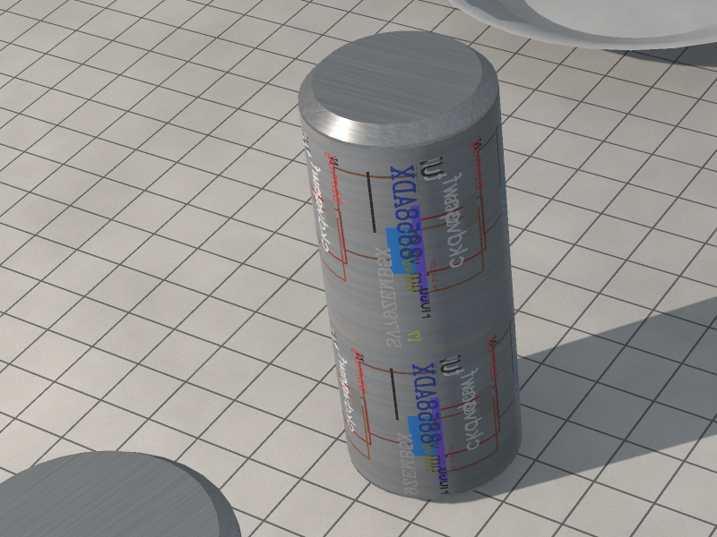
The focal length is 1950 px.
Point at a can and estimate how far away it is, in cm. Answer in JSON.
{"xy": [416, 259], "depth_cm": 51.4}
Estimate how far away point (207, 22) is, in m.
0.805
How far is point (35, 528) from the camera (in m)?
0.408
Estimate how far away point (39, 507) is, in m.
0.413
